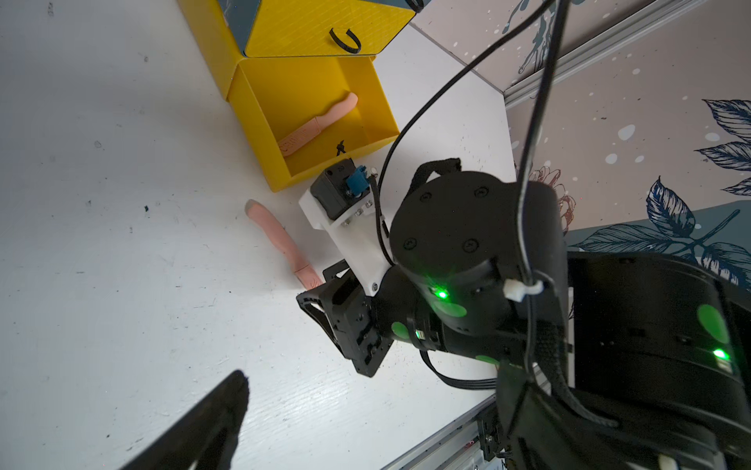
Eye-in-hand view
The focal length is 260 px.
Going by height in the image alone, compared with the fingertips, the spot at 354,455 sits lower.
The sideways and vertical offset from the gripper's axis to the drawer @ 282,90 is 116 mm left and 84 mm up.
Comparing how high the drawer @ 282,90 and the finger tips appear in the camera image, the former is higher.
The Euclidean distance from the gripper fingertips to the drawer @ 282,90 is 345 mm.
